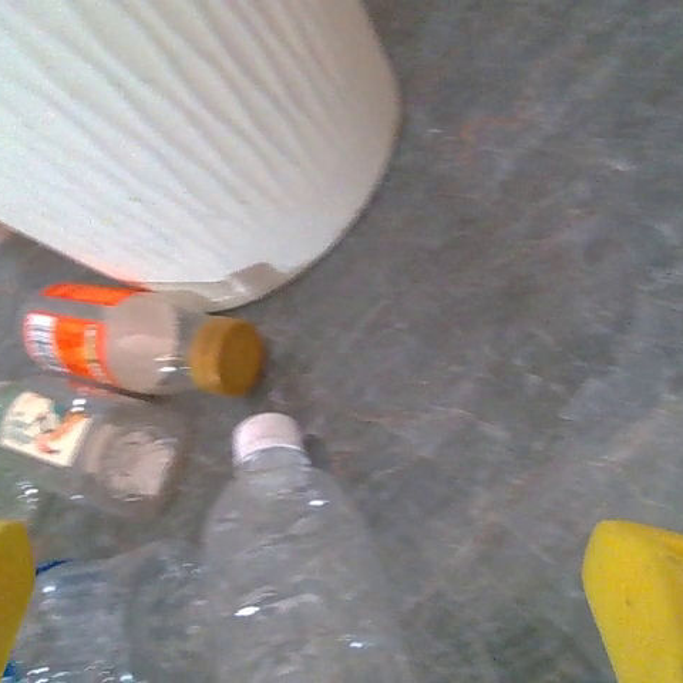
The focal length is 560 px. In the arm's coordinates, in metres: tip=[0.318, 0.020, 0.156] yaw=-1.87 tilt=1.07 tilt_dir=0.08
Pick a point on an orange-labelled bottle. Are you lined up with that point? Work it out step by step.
Orange-labelled bottle: pixel (123, 343)
Going straight down, the gripper lands at: (525, 594)
Gap right in the image ≈ -0.174 m
Gap up in the image ≈ 0.126 m
Image right, in the arm's axes = (cos(yaw), sin(yaw)) = (cos(-1.87), sin(-1.87)) = (-0.295, -0.956)
Image up, in the arm's axes = (-sin(yaw), cos(yaw)) = (0.956, -0.295)
Move = gap right · image right + gap up · image up = -0.174 · (-0.295, -0.956) + 0.126 · (0.956, -0.295) = (0.172, 0.129) m
Goal = tip + move = (0.318, 0.020) + (0.172, 0.129) = (0.490, 0.149) m
Distance to move = √(0.172² + 0.129²) = 0.215 m
Lined up (within 0.02 m)? 0.215 ≥ 0.02, so no
